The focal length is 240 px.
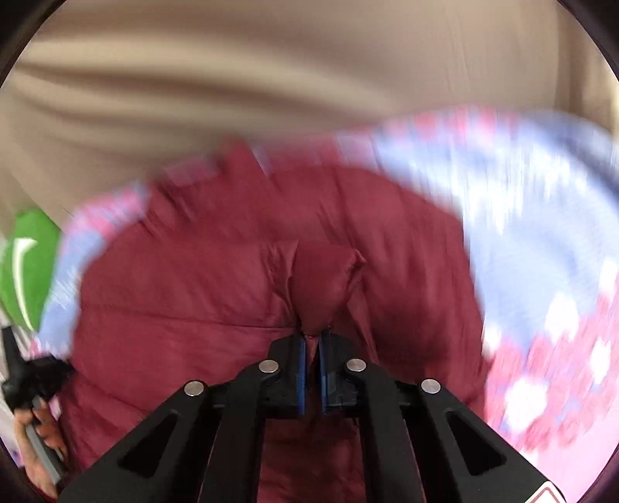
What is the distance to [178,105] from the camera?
18.0 centimetres

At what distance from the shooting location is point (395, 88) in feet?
0.633

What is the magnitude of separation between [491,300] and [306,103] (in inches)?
9.81

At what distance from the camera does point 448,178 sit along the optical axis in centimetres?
19.9

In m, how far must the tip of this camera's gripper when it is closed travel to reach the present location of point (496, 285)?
0.146

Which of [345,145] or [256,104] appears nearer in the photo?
[256,104]

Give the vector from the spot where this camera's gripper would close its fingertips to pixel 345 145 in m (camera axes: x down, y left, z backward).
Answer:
(-0.169, -0.039, -0.120)

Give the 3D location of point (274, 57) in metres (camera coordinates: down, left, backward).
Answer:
(-0.188, 0.034, -0.158)

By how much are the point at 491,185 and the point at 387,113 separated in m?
0.139

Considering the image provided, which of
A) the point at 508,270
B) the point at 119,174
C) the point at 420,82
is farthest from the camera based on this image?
the point at 119,174

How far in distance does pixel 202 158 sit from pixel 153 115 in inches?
3.44

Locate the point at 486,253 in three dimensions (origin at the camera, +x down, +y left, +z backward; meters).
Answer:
(-0.005, -0.148, -0.158)

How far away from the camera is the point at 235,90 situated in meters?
0.182

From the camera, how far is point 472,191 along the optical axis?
18.5 cm

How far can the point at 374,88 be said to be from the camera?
194 millimetres

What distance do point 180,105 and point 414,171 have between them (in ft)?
0.842

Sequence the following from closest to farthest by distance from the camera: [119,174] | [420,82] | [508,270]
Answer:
[508,270], [420,82], [119,174]

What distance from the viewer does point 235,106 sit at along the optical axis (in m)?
0.198

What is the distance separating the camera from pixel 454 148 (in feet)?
0.692

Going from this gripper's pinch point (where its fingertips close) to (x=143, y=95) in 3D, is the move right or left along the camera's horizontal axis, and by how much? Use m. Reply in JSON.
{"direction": "left", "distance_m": 0.177}

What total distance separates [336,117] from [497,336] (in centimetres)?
25.8

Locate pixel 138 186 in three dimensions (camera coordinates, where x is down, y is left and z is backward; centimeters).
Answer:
(-10.5, 24.8, -26.2)

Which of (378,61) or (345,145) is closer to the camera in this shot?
(378,61)

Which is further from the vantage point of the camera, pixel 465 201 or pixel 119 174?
pixel 119 174

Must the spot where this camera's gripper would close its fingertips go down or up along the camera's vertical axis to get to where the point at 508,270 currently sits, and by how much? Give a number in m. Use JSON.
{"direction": "up", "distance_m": 0.028}

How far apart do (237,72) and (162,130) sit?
0.111 meters

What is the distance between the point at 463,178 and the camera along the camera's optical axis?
0.634ft
